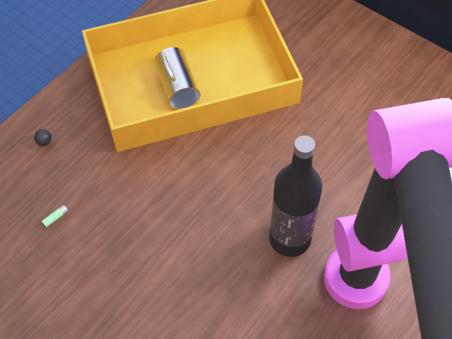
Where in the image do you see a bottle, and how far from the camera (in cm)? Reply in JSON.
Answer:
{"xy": [295, 202], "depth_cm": 114.7}

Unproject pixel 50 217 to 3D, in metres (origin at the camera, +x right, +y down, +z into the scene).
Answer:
(-0.318, 0.088, 1.334)

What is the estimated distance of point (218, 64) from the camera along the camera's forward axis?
1.54 metres

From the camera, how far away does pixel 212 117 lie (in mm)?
1434

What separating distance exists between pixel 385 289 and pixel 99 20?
174.9cm

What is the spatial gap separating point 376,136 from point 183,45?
2.516 feet

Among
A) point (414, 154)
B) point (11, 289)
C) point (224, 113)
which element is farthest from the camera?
point (224, 113)

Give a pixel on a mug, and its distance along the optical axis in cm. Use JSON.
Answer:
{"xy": [176, 78], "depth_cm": 143.7}

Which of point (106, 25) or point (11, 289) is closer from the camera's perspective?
point (11, 289)

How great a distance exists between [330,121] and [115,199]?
1.474 ft

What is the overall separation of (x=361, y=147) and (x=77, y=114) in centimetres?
56.7

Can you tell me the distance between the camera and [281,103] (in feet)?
4.82

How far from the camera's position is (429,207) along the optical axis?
0.83m

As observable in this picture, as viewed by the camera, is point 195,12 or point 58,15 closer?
point 195,12

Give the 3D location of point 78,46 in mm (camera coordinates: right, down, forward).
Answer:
(-517, -430, 2586)

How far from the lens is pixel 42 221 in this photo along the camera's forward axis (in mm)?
1331

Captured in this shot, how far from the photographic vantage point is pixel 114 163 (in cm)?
141.3

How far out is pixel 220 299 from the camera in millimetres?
1264

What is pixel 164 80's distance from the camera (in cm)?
145.3
